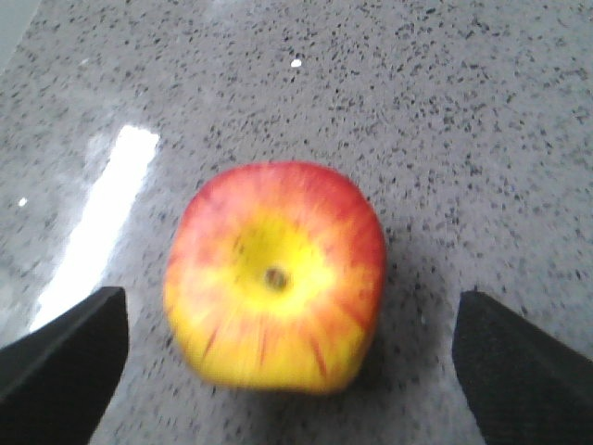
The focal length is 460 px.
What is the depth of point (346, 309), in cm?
12.0
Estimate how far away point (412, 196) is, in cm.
19.5
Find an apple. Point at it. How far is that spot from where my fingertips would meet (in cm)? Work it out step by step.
Where the fingertips would meet: at (296, 322), depth ≈ 12.0 cm
Apple: at (274, 277), depth ≈ 12.2 cm
Ahead = object depth − fingertip depth = 12.2 − 12.0 = 0.2 cm
Right of the fingertips ≈ -0.6 cm
Down from the fingertips ≈ -1.1 cm
Total distance = √(ahead² + right² + down²) = √(0.2² + (-0.6)² + (-1.1)²) = 1.3 cm
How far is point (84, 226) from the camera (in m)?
0.19
